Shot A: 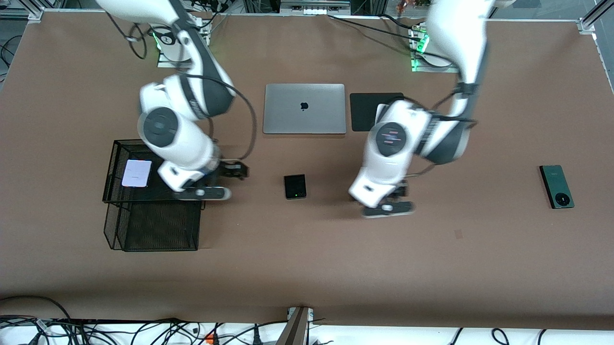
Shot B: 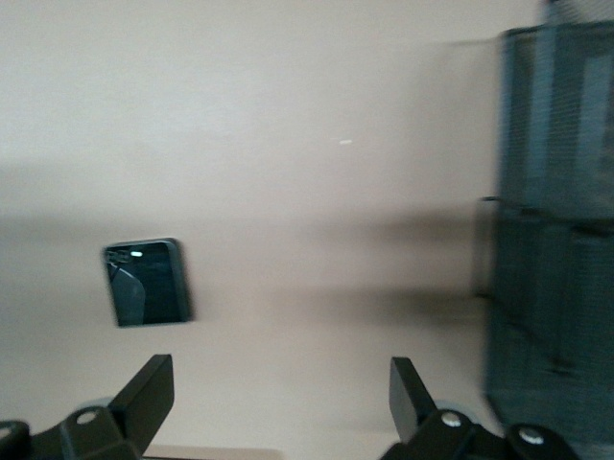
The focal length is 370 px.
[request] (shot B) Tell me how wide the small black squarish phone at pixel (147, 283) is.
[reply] ~7.7 centimetres
